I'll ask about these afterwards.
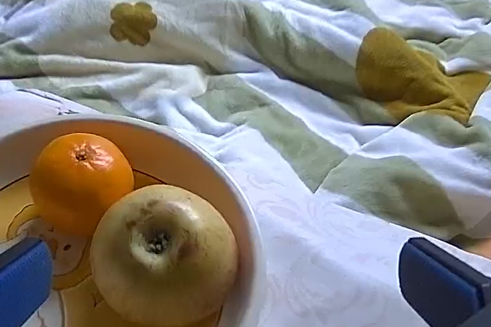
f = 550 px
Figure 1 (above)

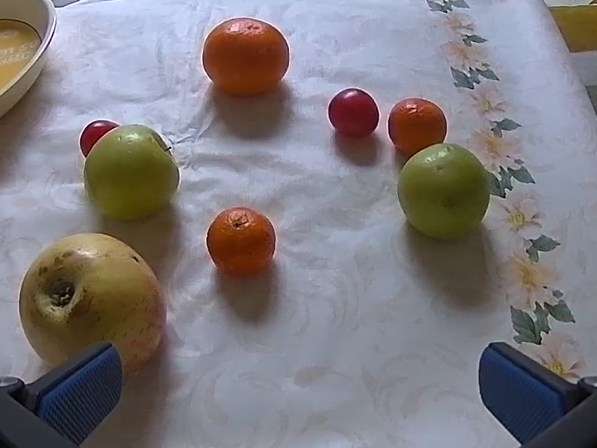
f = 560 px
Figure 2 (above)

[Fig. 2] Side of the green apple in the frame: left.
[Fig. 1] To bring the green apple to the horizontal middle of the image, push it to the right.
